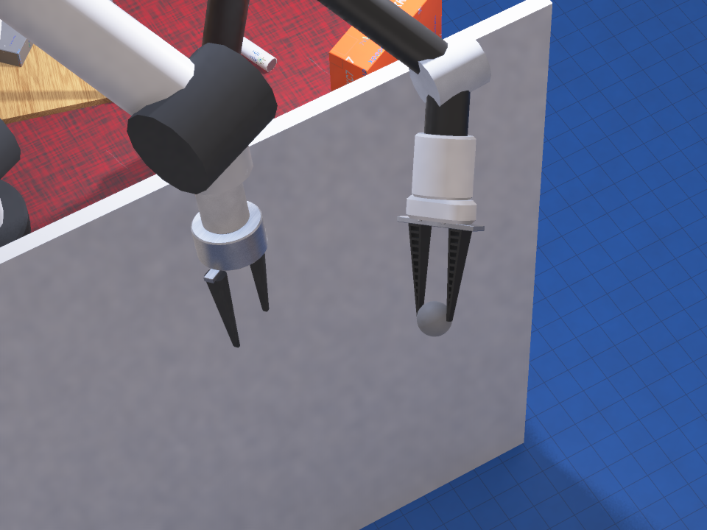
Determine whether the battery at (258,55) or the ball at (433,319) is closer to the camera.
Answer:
The ball.
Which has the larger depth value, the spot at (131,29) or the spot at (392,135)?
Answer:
The spot at (392,135).
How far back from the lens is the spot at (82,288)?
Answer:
9.0 feet.
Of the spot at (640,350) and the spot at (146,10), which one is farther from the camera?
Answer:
The spot at (640,350).
